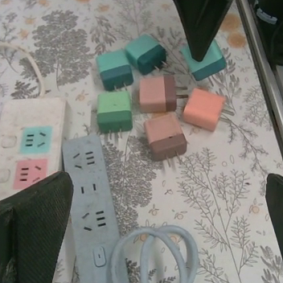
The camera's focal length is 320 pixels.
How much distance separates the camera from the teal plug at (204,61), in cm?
Around 38.7 centimetres

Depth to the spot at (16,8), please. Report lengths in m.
Around 0.526 metres

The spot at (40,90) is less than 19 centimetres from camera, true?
No

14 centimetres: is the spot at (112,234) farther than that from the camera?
Yes

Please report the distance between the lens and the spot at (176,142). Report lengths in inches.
Around 14.0 inches

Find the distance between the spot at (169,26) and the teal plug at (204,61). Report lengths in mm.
Around 127 millimetres

